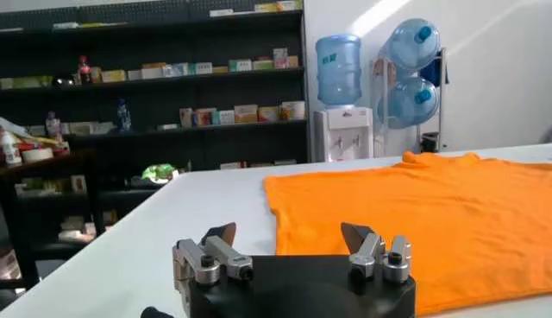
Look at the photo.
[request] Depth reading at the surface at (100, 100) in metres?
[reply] 1.93 m
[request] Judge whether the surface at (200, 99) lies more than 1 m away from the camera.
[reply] Yes
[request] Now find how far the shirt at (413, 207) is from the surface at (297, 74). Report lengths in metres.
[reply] 1.51 m
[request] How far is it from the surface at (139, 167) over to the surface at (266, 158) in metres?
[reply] 0.91 m
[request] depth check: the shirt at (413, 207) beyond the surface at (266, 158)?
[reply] No
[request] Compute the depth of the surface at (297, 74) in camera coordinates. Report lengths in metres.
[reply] 1.80 m
